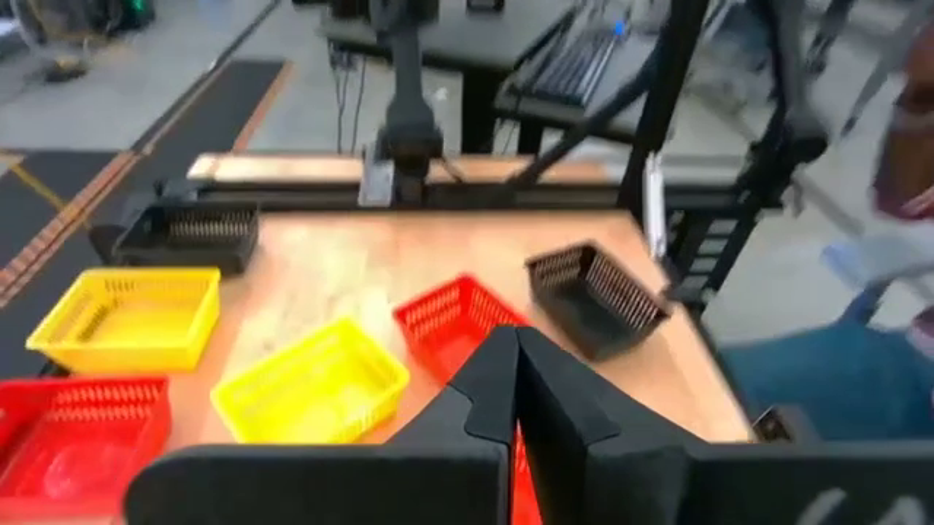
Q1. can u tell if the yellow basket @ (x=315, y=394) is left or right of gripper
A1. left

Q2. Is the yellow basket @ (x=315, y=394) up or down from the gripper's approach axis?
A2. down

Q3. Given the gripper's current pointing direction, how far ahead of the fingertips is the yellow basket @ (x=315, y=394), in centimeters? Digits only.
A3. 32.2

